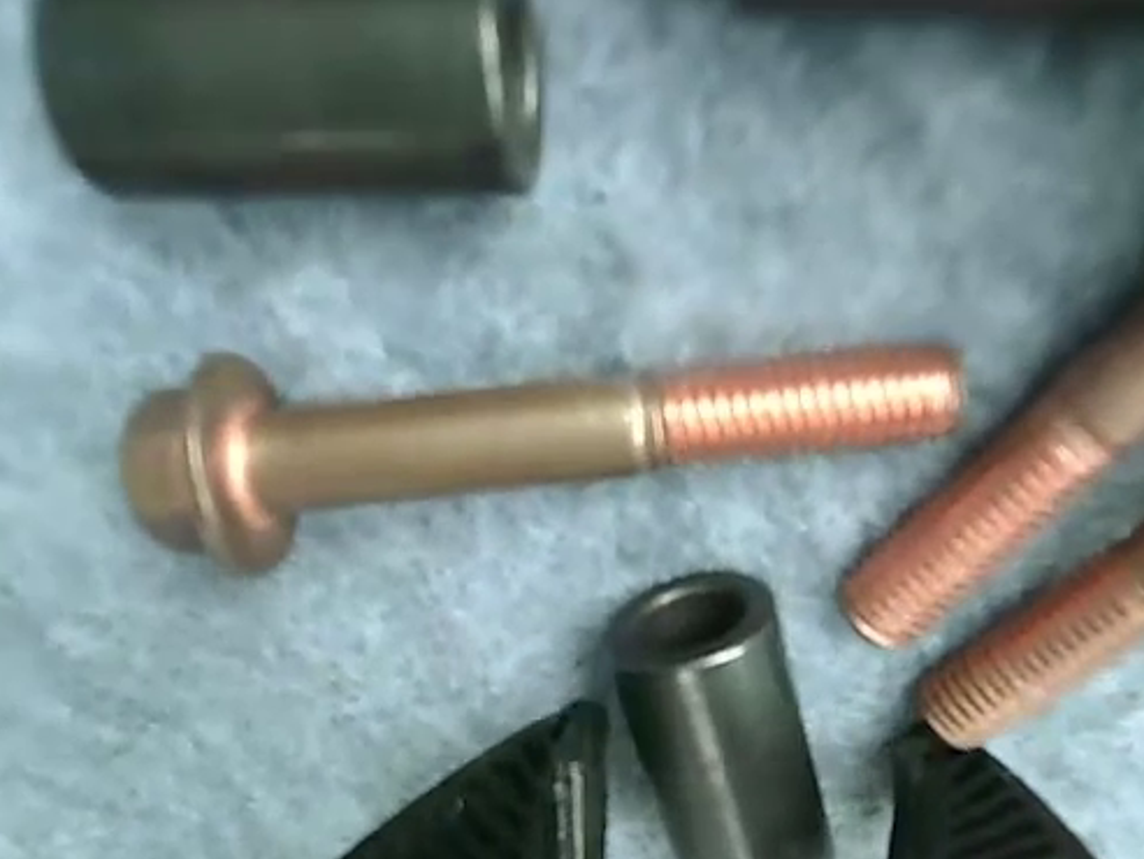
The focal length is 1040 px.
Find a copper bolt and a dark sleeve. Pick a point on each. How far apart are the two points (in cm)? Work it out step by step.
Copper bolt: at (534, 430), depth ≈ 9.5 cm
Dark sleeve: at (722, 744), depth ≈ 10.4 cm
Difference across the image ≈ 3.5 cm
Depth difference = 10.4 - 9.5 = 0.9 cm
Straight-line distance = √(difference across the image² + depth difference²) = √(3.5² + 0.9²) = 3.6 cm
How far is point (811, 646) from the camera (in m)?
0.11
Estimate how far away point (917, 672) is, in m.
0.12
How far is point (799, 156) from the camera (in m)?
0.09
